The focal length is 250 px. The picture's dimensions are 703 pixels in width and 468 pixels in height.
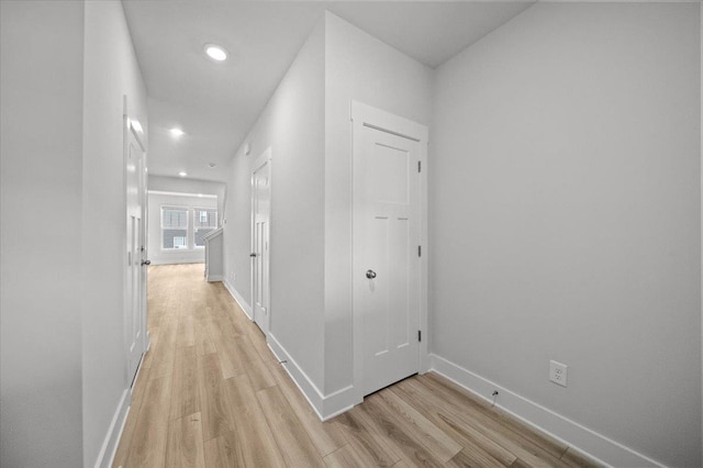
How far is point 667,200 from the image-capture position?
3.84 ft

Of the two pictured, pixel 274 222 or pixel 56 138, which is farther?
pixel 274 222

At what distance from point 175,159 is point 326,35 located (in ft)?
17.0

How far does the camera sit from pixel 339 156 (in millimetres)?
1713

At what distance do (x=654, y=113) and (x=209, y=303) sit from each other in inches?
200

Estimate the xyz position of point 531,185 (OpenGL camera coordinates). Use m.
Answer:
(1.15, 0.31, -1.62)

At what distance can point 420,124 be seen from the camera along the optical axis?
214 centimetres

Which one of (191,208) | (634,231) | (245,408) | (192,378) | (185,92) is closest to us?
(634,231)

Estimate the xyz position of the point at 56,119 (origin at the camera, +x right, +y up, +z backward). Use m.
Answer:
(-1.12, 0.43, -0.96)

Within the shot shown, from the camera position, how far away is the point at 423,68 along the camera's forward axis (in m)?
2.20

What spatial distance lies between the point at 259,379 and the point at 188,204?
8.80 meters

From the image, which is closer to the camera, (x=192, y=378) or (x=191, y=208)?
(x=192, y=378)

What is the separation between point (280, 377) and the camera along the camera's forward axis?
2092mm

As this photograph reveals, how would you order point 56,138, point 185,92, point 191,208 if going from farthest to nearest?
point 191,208, point 185,92, point 56,138

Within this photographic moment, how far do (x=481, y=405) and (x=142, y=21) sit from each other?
3604 millimetres

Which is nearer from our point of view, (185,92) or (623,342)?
(623,342)

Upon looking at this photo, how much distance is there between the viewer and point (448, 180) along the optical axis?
2.12 meters

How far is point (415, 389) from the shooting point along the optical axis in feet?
6.38

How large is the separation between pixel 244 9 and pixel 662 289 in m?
2.85

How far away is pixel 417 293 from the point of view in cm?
215

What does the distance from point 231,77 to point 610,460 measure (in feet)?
12.7

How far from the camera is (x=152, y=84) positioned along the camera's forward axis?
259 centimetres

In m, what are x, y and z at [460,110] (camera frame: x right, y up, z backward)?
(0.87, 0.99, -2.03)
